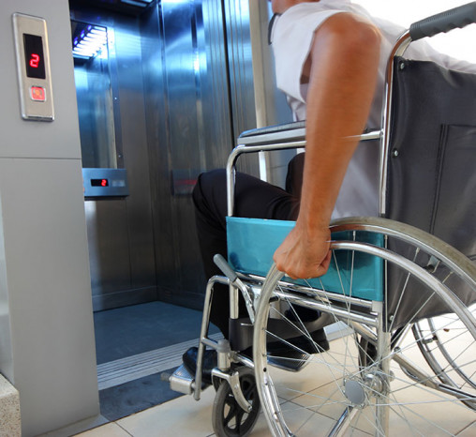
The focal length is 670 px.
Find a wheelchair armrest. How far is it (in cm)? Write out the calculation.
Position in the image: (274, 134)
Opposite edges: (237, 140), (304, 129)
Size in the image = √((304 - 237)² + (140 - 129)²) = 68 px
True size ≈ 18.0 cm
Distance = focal length × true size / size in the image = 670 × 18.0 / 68 = 177.4 cm
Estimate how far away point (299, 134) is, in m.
1.70
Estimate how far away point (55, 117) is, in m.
2.19
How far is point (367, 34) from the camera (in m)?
1.46
